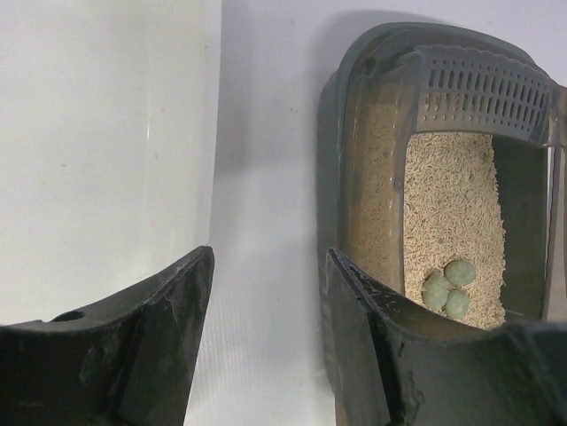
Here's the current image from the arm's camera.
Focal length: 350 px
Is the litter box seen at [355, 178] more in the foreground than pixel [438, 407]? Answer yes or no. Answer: No
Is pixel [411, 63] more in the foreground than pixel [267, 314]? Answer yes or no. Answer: Yes
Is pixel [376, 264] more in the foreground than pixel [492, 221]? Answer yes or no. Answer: Yes
